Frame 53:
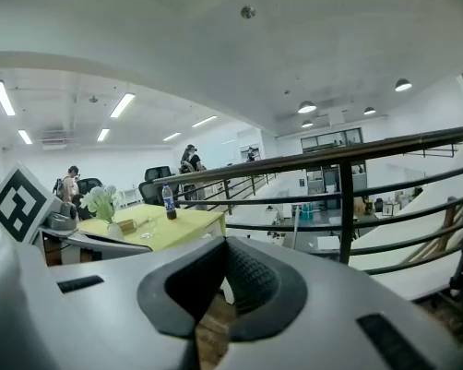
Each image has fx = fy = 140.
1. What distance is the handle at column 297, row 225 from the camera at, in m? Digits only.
0.77
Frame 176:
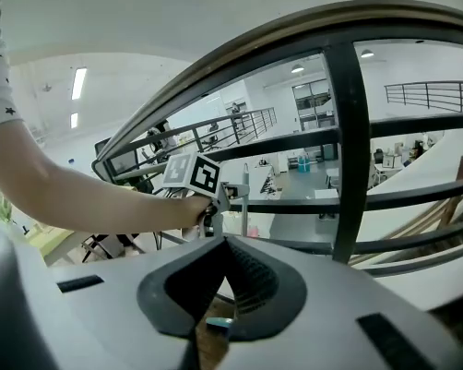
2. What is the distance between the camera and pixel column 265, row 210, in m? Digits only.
0.40
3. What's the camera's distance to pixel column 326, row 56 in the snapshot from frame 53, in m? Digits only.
2.30
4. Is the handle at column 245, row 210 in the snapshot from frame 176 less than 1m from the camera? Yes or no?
yes
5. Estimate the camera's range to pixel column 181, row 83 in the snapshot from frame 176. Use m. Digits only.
0.28
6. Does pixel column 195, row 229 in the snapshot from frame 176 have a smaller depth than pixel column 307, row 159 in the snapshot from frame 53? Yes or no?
yes
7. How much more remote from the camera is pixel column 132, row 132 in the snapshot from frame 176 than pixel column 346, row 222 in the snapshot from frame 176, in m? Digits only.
0.19
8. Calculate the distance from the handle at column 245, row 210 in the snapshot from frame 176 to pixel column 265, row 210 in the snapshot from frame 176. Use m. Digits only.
0.06
